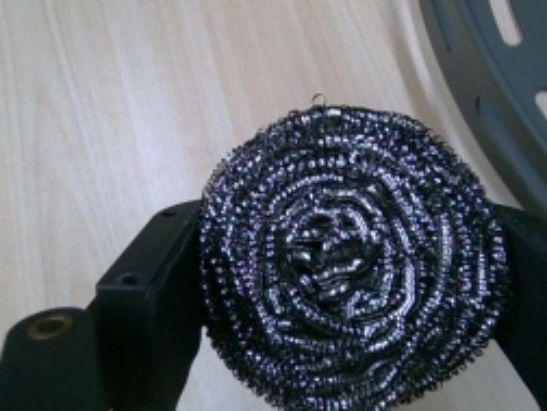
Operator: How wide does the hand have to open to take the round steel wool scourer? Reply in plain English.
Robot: That'd be about 4.9 cm.
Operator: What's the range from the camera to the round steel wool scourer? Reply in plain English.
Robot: I'd estimate 7.0 cm.
